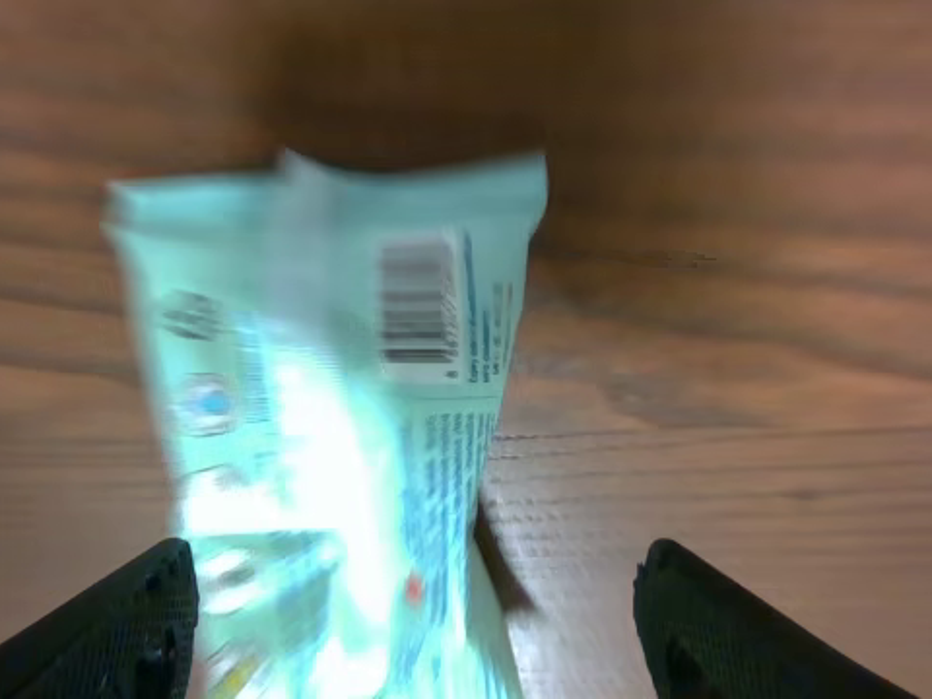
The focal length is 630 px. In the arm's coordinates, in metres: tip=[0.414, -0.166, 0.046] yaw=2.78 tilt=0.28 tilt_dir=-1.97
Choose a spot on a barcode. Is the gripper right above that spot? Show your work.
Barcode: at (420, 329)
Spot straight below the gripper: (407, 491)
Offset right in the image ≈ 0.002 m
Offset up in the image ≈ 0.033 m
Image right, in the arm's axes = (cos(yaw), sin(yaw)) = (cos(2.78), sin(2.78)) = (-0.935, 0.354)
Image up, in the arm's axes = (-sin(yaw), cos(yaw)) = (-0.354, -0.935)
Move = offset right × image right + offset up × image up = 0.002 × (-0.935, 0.354) + 0.033 × (-0.354, -0.935) = (-0.014, -0.030) m
Target = tip + move = (0.414, -0.166) + (-0.014, -0.030) = (0.400, -0.196) m
Length of the move = √((-0.014)² + (-0.030)²) = 0.033 m
Lined up (within 0.02 m)? 0.033 ≥ 0.02, so no
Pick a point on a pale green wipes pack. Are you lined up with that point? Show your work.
Pale green wipes pack: at (325, 280)
Spot straight below the gripper: (407, 491)
Offset right in the image ≈ -0.017 m
Offset up in the image ≈ 0.042 m
Image right, in the arm's axes = (cos(yaw), sin(yaw)) = (cos(2.78), sin(2.78)) = (-0.935, 0.354)
Image up, in the arm's axes = (-sin(yaw), cos(yaw)) = (-0.354, -0.935)
Move = offset right × image right + offset up × image up = -0.017 × (-0.935, 0.354) + 0.042 × (-0.354, -0.935) = (0.001, -0.045) m
Target = tip + move = (0.414, -0.166) + (0.001, -0.045) = (0.415, -0.211) m
Length of the move = √(0.001² + (-0.045)²) = 0.045 m
Lined up (within 0.02 m)? 0.045 ≥ 0.02, so no
